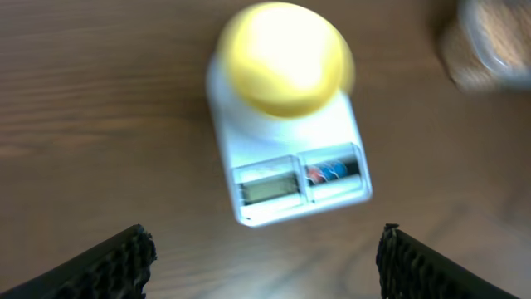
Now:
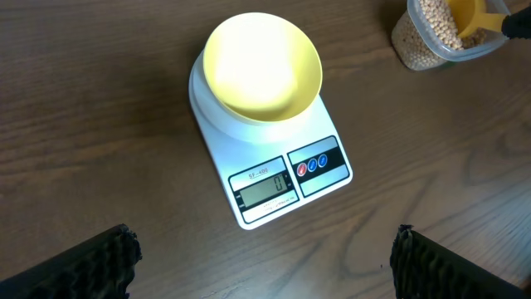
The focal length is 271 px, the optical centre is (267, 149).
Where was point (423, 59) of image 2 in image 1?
[472, 72]
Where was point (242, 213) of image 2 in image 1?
[242, 207]
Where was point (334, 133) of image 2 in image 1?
[355, 141]
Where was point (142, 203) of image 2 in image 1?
[148, 181]
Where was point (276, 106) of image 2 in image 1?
[293, 103]
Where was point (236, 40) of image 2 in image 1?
[262, 30]
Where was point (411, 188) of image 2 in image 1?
[436, 214]
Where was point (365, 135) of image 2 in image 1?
[391, 148]
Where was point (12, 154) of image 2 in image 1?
[42, 116]
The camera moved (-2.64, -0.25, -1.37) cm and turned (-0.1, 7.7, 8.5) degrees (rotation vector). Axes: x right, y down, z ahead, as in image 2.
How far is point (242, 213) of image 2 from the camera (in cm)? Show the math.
In image 1: (242, 207)
Lens distortion: small
With the camera's turn undone = (242, 207) rotated by (0.1, -7.7, -8.5) degrees = (214, 213)
Parallax in x = 214 - 242 = -28 px
Pixels from centre = 214 - 267 = -53 px
Depth = (focal length × move right - pixels from centre × move ahead) / parallax = (271 × (-2.64) - (-53) × (-1.37)) / (-28) = (-715.44 - 72.61) / (-28) = -788.05 / (-28) = 28.1 cm
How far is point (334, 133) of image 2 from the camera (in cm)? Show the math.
In image 1: (355, 141)
Lens distortion: small
With the camera's turn undone = (355, 141) rotated by (0.1, -7.7, -8.5) degrees = (314, 131)
Parallax in x = 314 - 334 = -20 px
Pixels from centre = 314 - 267 = 47 px
Depth = (focal length × move right - pixels from centre × move ahead) / parallax = (271 × (-2.64) - 47 × (-1.37)) / (-20) = (-715.44 - (-64.39)) / (-20) = -651.05 / (-20) = 32.6 cm
